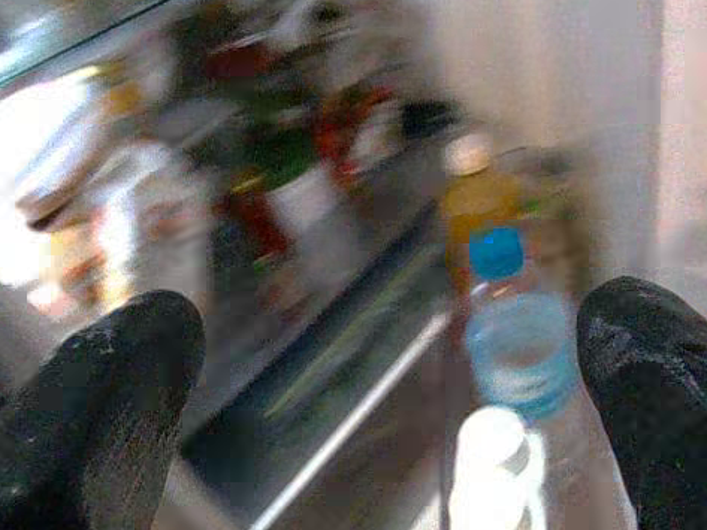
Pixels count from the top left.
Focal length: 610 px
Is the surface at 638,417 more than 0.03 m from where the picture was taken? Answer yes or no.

yes

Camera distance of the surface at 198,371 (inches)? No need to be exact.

roughly 4 in

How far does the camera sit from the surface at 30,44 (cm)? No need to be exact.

roughly 48 cm

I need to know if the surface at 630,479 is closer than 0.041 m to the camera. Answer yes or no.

no

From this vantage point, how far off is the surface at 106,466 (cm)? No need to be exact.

roughly 6 cm

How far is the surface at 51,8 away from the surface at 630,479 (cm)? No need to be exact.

roughly 53 cm

